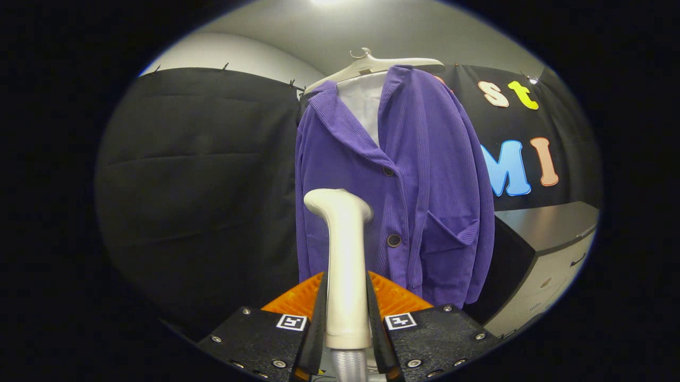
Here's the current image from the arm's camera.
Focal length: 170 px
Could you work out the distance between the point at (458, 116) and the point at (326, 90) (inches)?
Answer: 10.6 inches
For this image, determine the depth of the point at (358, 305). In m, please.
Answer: Looks like 0.090 metres.
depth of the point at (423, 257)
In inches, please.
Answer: Somewhere near 9.5 inches.
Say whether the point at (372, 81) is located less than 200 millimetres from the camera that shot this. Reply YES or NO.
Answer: NO
